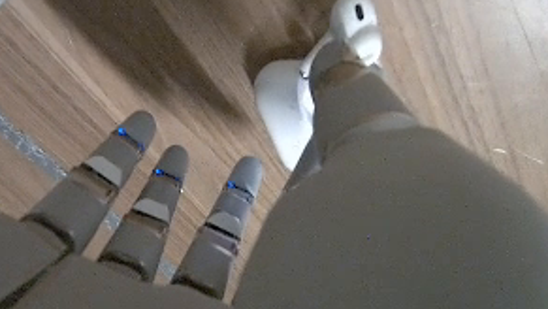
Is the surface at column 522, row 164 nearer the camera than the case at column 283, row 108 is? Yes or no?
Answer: no
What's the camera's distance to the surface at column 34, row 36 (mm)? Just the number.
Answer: 199
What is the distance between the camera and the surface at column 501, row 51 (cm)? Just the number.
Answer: 18.3
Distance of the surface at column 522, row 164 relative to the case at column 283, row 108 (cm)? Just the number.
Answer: 12.2
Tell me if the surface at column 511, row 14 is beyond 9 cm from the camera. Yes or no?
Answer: yes
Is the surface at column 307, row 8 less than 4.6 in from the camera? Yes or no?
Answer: no
